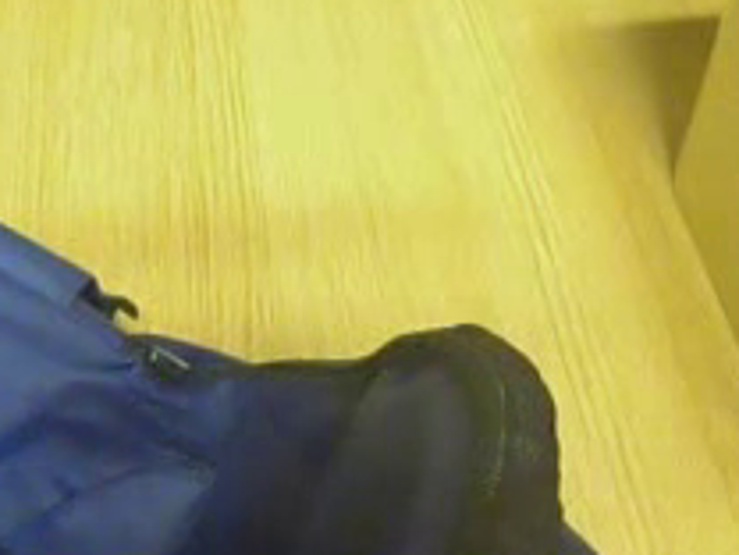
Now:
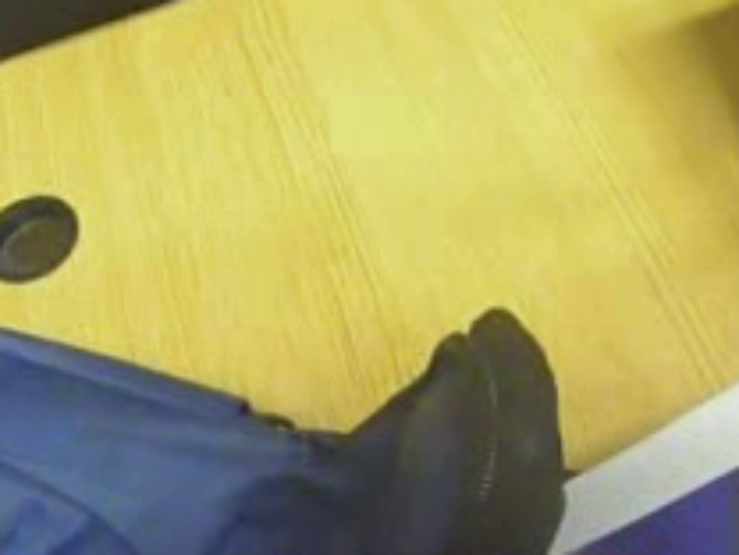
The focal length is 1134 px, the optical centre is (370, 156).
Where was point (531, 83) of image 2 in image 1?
[462, 49]
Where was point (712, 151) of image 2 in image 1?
[630, 149]
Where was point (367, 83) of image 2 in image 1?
[291, 14]
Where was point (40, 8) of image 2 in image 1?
out of view
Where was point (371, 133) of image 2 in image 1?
[280, 61]
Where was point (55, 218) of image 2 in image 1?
out of view
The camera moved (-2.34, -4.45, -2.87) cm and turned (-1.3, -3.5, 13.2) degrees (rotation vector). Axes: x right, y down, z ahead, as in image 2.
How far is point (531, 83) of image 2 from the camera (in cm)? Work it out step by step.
In image 1: (462, 49)
Lens distortion: too large to triangulate
Estimated depth ≈ 59.7 cm
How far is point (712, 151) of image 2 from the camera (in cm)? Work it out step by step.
In image 1: (630, 149)
Lens distortion: too large to triangulate
Estimated depth ≈ 55.3 cm
